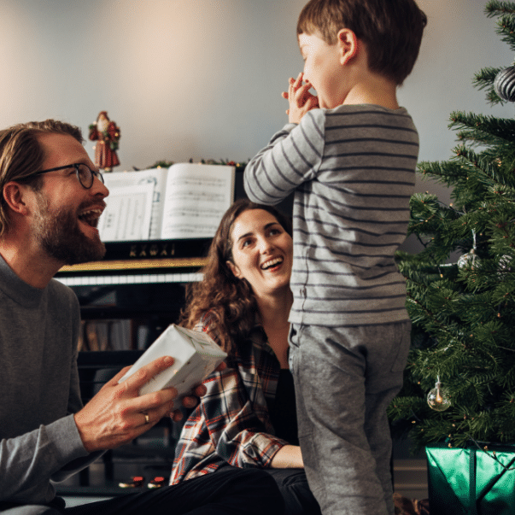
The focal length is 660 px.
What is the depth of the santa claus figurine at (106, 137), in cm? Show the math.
Opposite edges: (106, 111), (106, 171)
Actual size ≈ 26.8 cm
Size in pixels = 171 − 111 = 60 px
Distance from the camera = focal length × actual size ÷ size in pixels = 660 × 26.8 ÷ 60 = 294.8 cm
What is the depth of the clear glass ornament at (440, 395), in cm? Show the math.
Opposite edges: (439, 375), (439, 411)
Actual size ≈ 9.1 cm
Size in pixels = 411 − 375 = 36 px
Distance from the camera = focal length × actual size ÷ size in pixels = 660 × 9.1 ÷ 36 = 166.8 cm
